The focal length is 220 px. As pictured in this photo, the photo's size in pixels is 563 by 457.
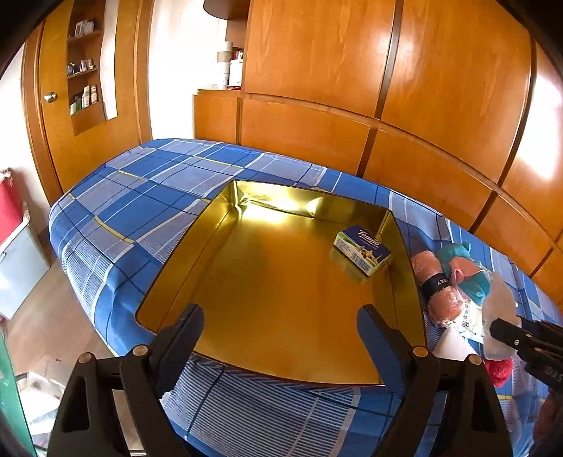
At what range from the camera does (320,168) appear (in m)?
0.51

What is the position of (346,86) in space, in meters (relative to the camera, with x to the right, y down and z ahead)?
(0.157, -0.375, 0.392)

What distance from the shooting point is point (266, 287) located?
0.844 feet

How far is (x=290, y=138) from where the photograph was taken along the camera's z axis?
0.55 metres

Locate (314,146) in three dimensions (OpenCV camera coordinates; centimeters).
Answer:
(9.1, -26.4, 53.0)

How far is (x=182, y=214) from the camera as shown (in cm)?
33.9

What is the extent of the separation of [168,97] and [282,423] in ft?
5.88

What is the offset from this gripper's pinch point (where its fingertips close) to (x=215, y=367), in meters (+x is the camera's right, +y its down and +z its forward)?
(-0.062, 0.084, 0.049)

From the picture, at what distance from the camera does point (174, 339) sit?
0.249ft

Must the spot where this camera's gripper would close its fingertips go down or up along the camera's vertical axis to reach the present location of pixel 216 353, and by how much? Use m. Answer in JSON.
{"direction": "down", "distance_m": 0.074}

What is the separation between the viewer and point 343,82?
0.39m

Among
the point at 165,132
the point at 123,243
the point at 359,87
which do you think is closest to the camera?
the point at 123,243

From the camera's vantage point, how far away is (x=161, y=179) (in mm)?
423

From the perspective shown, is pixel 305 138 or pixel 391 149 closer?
pixel 391 149

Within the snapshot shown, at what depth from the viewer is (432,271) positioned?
25.2cm

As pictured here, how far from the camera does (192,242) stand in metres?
0.26

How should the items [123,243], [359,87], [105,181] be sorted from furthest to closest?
[105,181]
[359,87]
[123,243]

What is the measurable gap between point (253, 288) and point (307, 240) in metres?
0.12

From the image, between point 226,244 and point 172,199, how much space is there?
0.17 metres

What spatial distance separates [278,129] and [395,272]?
0.48m

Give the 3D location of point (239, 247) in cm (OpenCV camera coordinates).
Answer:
(-5.6, 0.3, 29.8)

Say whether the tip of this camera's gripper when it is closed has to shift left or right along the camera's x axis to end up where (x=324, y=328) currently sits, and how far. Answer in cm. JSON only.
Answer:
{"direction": "right", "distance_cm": 4.9}

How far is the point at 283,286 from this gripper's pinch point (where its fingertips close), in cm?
13.0

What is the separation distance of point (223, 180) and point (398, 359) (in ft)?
1.44

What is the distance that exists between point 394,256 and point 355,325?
0.12m

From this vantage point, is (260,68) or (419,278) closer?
(419,278)

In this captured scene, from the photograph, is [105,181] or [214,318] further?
[105,181]
